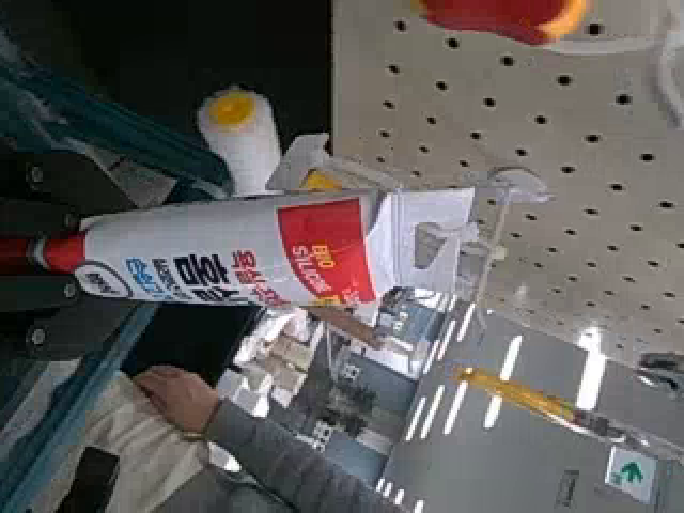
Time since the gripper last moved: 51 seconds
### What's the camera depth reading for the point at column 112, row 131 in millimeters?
217

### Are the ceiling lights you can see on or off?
They are on.

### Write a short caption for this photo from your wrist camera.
A white and red tube with Korean lettering hangs in front of a pegboard in a brightly lit indoor space.

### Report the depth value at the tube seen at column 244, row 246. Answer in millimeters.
90

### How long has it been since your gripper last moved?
It has been 51 seconds since my gripper last moved.

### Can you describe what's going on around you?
A white tube with a red label is in front of you, its red end close to the dark gripper, beside a pegboard with small holes. A person's hand and grey sleeve are visible lower down, along with a white roller with a yellow end. Behind are strip lights and a green arrow sign, and the whole view is tilted.

